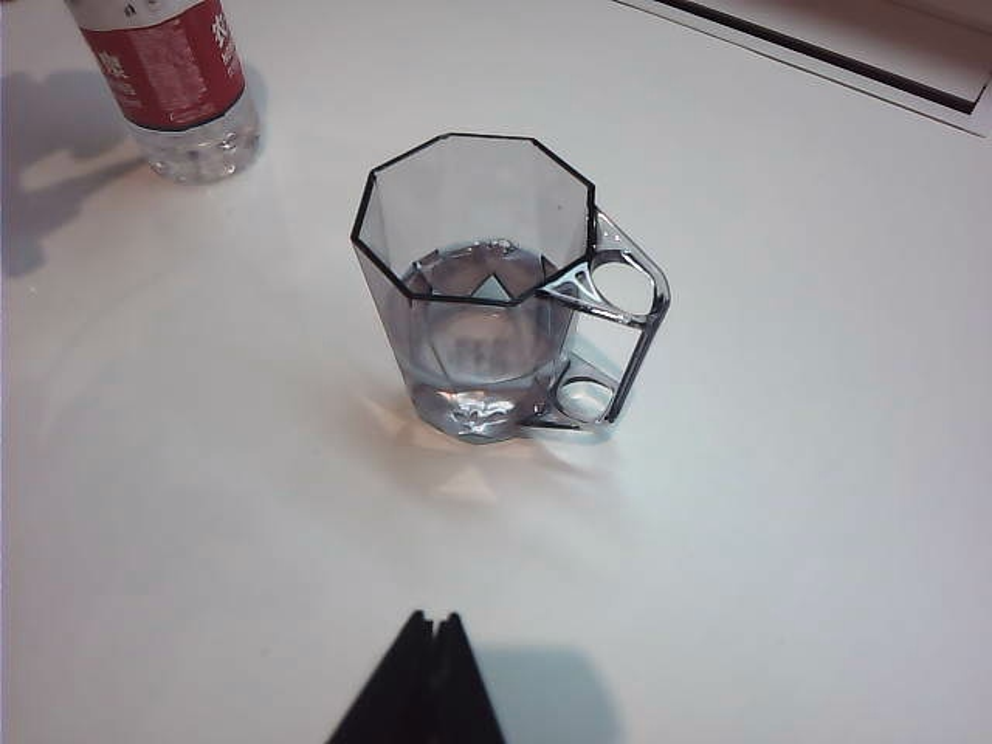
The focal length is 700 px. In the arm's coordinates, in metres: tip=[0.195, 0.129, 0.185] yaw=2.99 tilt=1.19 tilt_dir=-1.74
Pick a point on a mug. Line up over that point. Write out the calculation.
Mug: pixel (482, 279)
Where the gripper would land: below the picture
Error right in the picture ≈ 0.001 m
Error up in the picture ≈ 0.164 m
Picture right, in the arm's axes = (cos(yaw), sin(yaw)) = (cos(2.99), sin(2.99)) = (-0.989, 0.151)
Picture up, in the arm's axes = (-sin(yaw), cos(yaw)) = (-0.151, -0.989)
Move = error right * picture right + error up * picture up = 0.001 * (-0.989, 0.151) + 0.164 * (-0.151, -0.989) = (-0.026, -0.162) m
Target = tip + move = (0.195, 0.129) + (-0.026, -0.162) = (0.169, -0.033) m
Distance to move = sqrt((-0.026)^2 + (-0.162)^2) = 0.164 m
Already lined up (within 0.02 m)? 0.164 >= 0.02, so no
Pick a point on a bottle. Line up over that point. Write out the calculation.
Bottle: pixel (172, 79)
Where the gripper would land: below the picture
Error right in the picture ≈ -0.146 m
Error up in the picture ≈ 0.272 m
Picture right, in the arm's axes = (cos(yaw), sin(yaw)) = (cos(2.99), sin(2.99)) = (-0.989, 0.151)
Picture up, in the arm's axes = (-sin(yaw), cos(yaw)) = (-0.151, -0.989)
Move = error right * picture right + error up * picture up = -0.146 * (-0.989, 0.151) + 0.272 * (-0.151, -0.989) = (0.103, -0.291) m
Target = tip + move = (0.195, 0.129) + (0.103, -0.291) = (0.298, -0.162) m
Distance to move = sqrt(0.103^2 + (-0.291)^2) = 0.309 m
Already lined up (within 0.02 m)? 0.309 >= 0.02, so no
